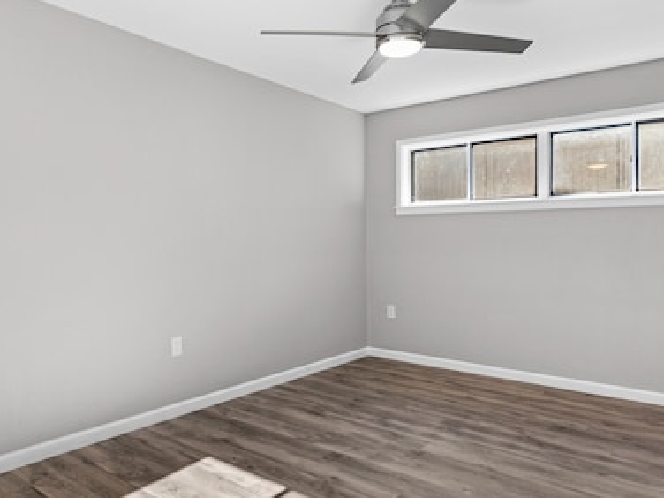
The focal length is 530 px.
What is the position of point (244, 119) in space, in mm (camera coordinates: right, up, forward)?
(-662, 964, 3896)

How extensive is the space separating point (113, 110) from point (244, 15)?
0.93 m

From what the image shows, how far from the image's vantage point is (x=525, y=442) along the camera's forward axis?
3.13 m

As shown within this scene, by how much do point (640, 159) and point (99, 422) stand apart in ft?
13.3

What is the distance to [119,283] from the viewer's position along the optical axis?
9.89 feet

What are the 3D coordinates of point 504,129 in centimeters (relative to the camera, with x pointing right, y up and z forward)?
(137, 97, 450)

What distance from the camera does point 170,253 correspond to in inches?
131

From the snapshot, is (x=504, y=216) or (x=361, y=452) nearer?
(x=361, y=452)

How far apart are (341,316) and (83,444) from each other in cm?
260

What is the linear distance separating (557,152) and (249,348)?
283cm

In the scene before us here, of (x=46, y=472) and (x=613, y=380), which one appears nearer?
(x=46, y=472)

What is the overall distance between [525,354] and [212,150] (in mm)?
2909

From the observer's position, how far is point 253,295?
3972 millimetres

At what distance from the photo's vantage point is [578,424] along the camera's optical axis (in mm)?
3457

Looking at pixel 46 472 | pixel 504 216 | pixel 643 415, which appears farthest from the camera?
pixel 504 216

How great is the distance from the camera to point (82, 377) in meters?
2.82

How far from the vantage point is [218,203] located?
3.67 metres

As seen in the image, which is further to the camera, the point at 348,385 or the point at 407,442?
the point at 348,385

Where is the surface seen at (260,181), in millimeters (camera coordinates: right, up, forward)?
(-563, 522, 4045)

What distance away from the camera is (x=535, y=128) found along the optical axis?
4.36 meters

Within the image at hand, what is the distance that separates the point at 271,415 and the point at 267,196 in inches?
64.5

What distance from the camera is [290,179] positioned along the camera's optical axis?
4351 millimetres

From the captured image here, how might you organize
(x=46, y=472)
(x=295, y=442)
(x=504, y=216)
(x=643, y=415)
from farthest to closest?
(x=504, y=216), (x=643, y=415), (x=295, y=442), (x=46, y=472)
